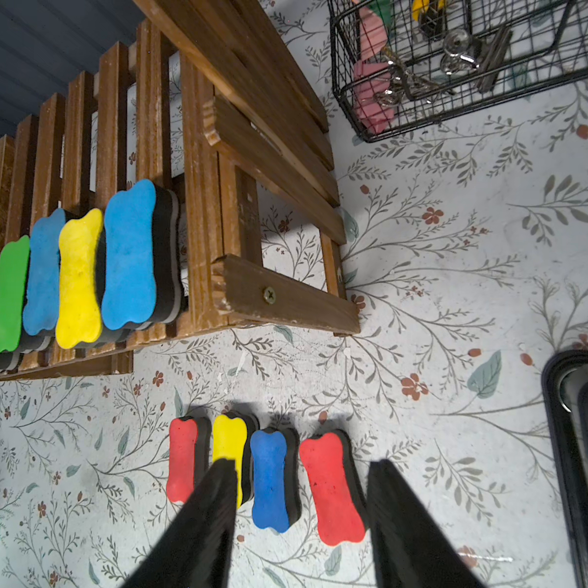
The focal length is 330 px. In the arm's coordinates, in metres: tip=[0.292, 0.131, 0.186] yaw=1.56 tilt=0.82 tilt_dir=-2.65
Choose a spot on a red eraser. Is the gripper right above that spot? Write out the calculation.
Red eraser: at (324, 452)
Spot straight below the gripper: (415, 411)
Gap right in the image: about -0.067 m
Gap up in the image: about -0.030 m
Image right, in the arm's axes = (cos(yaw), sin(yaw)) = (cos(1.56), sin(1.56)) = (0.011, 1.000)
Image up, in the arm's axes = (-sin(yaw), cos(yaw)) = (-1.000, 0.011)
Move = gap right * image right + gap up * image up = -0.067 * (0.011, 1.000) + (-0.030) * (-1.000, 0.011) = (0.029, -0.067) m
New position = tip + move = (0.292, 0.131) + (0.029, -0.067) = (0.321, 0.064) m
Distance to move = sqrt(0.029^2 + (-0.067)^2) = 0.073 m
Lined up (within 0.02 m)? 0.073 >= 0.02, so no
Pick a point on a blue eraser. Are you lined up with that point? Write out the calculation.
Blue eraser: at (275, 513)
Spot straight below the gripper: (415, 411)
Gap right in the image: about -0.111 m
Gap up in the image: about -0.077 m
Image right, in the arm's axes = (cos(yaw), sin(yaw)) = (cos(1.56), sin(1.56)) = (0.011, 1.000)
Image up, in the arm's axes = (-sin(yaw), cos(yaw)) = (-1.000, 0.011)
Move = gap right * image right + gap up * image up = -0.111 * (0.011, 1.000) + (-0.077) * (-1.000, 0.011) = (0.076, -0.112) m
New position = tip + move = (0.292, 0.131) + (0.076, -0.112) = (0.368, 0.019) m
Distance to move = sqrt(0.076^2 + (-0.112)^2) = 0.135 m
Lined up (within 0.02 m)? 0.135 >= 0.02, so no
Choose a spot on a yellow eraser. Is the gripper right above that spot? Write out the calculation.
Yellow eraser: at (79, 327)
Spot straight below the gripper: (415, 411)
Gap right in the image: about -0.142 m
Gap up in the image: about 0.048 m
Image right, in the arm's axes = (cos(yaw), sin(yaw)) = (cos(1.56), sin(1.56)) = (0.011, 1.000)
Image up, in the arm's axes = (-sin(yaw), cos(yaw)) = (-1.000, 0.011)
Move = gap right * image right + gap up * image up = -0.142 * (0.011, 1.000) + 0.048 * (-1.000, 0.011) = (-0.050, -0.141) m
New position = tip + move = (0.292, 0.131) + (-0.050, -0.141) = (0.242, -0.010) m
Distance to move = sqrt((-0.050)^2 + (-0.141)^2) = 0.150 m
Lined up (within 0.02 m)? 0.150 >= 0.02, so no
